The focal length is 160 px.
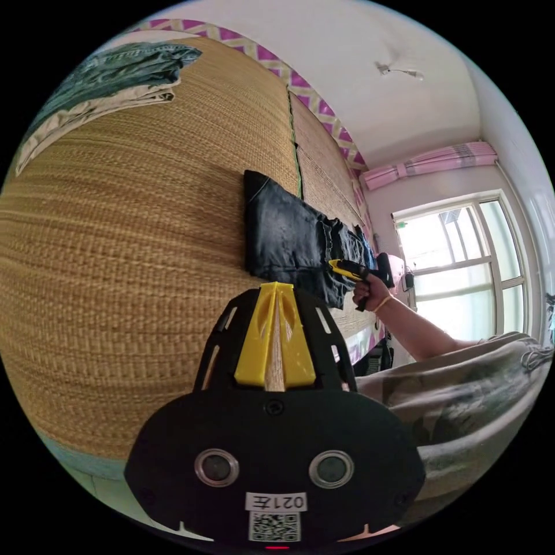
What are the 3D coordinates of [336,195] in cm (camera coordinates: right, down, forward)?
(46.2, -69.5, 115.8)

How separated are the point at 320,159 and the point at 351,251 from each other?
0.844 metres

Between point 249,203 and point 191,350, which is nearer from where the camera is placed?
point 191,350

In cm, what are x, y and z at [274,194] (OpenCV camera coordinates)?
(-1.3, -28.9, 49.4)

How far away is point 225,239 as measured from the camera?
14.71 inches

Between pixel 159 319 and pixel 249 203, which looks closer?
pixel 159 319

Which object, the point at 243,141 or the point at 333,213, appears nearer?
the point at 243,141

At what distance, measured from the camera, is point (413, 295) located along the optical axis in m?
2.064

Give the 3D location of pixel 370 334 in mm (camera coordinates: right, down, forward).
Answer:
(881, 503, 1379)

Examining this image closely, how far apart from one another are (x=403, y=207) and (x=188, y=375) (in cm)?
333.1

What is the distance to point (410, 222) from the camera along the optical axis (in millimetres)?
2185

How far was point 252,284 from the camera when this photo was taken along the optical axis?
42.0 cm

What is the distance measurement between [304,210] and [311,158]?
649mm

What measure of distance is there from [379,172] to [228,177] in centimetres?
310.5

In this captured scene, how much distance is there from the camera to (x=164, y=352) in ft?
0.784

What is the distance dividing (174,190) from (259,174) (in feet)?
0.879

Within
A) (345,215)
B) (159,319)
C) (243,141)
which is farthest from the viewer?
(345,215)

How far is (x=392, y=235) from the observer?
2.311 metres

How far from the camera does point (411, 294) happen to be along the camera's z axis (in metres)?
2.072

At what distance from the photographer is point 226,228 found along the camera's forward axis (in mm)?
378

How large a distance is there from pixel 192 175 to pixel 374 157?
3.496 metres

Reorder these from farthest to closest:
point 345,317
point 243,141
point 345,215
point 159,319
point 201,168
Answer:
point 345,215 → point 345,317 → point 243,141 → point 201,168 → point 159,319

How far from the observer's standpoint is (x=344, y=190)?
1462 mm
